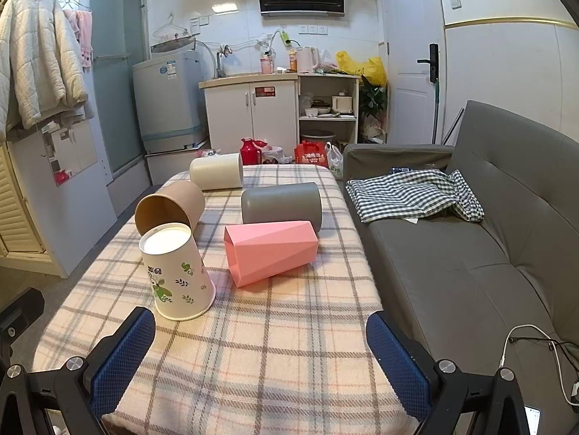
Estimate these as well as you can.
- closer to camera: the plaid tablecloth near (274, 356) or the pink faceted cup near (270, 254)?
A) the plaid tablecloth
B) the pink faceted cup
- A)
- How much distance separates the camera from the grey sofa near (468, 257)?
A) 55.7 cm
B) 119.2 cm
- A)
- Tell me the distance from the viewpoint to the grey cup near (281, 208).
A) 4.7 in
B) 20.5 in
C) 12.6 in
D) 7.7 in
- C)
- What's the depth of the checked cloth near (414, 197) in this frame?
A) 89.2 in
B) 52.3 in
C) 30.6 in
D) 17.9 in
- C)
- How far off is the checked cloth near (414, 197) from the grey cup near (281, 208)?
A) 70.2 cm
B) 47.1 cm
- A)
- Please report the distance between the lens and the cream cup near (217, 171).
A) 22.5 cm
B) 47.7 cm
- B)
